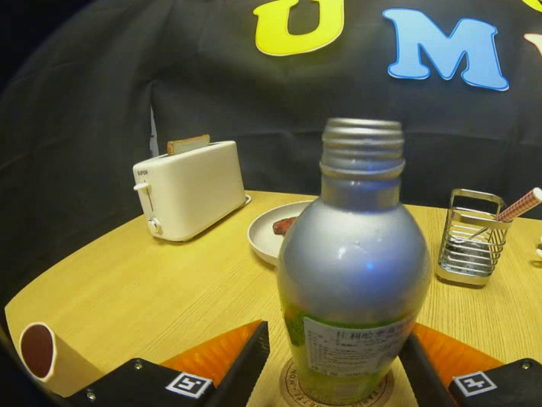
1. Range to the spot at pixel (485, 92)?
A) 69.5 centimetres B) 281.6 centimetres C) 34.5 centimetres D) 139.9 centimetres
C) 34.5 centimetres
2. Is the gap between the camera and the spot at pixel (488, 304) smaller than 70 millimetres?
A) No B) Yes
A) No
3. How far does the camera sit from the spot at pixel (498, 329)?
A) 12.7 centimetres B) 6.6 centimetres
A) 12.7 centimetres
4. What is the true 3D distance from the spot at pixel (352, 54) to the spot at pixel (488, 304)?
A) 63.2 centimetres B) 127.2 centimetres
A) 63.2 centimetres
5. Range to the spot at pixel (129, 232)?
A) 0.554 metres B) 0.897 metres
A) 0.554 metres
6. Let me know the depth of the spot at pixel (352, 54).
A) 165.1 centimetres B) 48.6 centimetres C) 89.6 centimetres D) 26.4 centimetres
B) 48.6 centimetres
